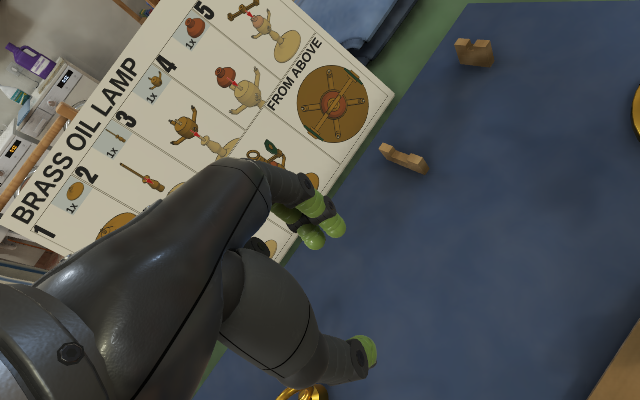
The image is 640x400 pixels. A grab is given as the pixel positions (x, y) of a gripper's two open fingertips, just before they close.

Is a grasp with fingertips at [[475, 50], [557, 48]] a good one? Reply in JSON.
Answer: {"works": false, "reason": "finger_hits_object"}

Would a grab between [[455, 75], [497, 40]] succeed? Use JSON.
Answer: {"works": true}

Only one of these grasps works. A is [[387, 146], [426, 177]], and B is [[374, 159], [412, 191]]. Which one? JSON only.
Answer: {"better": "A", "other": "slips"}

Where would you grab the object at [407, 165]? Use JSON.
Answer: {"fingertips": [[397, 172], [412, 150]]}

